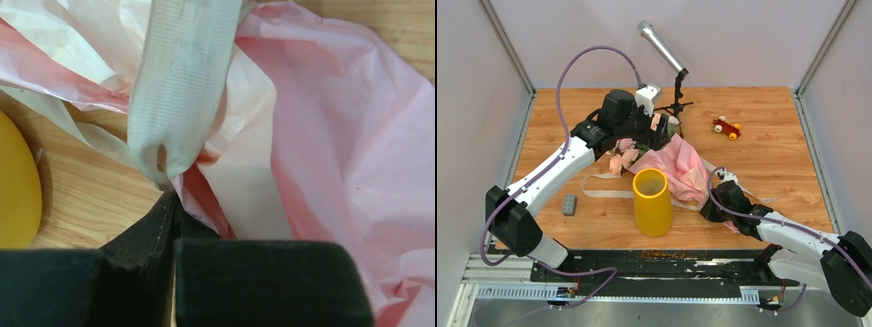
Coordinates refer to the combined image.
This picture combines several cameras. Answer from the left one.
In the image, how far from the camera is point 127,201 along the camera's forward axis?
16.9 centimetres

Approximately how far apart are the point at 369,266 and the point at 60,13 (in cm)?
16.3

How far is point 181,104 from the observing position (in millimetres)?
91

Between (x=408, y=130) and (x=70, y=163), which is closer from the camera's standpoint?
(x=408, y=130)

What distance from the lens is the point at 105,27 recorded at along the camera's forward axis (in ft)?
0.357

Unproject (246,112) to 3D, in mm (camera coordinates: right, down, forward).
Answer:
(10, -19, 109)

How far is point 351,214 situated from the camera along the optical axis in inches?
4.89

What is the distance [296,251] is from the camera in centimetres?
3.5

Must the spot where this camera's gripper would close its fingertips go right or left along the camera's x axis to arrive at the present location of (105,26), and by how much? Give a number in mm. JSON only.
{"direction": "left", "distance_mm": 23}

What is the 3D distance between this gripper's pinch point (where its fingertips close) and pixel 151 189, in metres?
0.022

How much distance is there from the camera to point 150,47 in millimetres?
84

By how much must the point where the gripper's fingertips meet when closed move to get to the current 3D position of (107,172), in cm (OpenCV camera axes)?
(-4.5, -1.2, 2.2)

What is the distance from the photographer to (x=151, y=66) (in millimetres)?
85

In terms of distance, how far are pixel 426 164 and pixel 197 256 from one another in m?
0.108

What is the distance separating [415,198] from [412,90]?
39 mm

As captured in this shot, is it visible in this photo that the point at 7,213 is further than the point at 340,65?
Yes

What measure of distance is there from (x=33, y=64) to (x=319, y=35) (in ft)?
0.391

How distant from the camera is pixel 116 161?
16.5 centimetres

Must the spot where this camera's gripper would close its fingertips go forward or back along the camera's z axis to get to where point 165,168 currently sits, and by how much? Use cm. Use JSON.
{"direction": "back", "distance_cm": 3.9}

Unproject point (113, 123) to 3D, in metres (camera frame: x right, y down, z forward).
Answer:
(-0.058, -0.023, 0.158)

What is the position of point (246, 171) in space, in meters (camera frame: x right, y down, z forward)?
(0.011, 0.003, 0.117)

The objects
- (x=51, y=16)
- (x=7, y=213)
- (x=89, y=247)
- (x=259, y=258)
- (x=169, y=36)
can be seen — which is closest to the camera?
(x=259, y=258)

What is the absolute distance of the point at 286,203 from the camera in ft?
0.405

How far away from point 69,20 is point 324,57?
0.100 m

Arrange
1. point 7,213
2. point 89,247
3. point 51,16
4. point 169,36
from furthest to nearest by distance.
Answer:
point 89,247 > point 7,213 > point 51,16 > point 169,36

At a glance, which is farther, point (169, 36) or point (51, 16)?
point (51, 16)
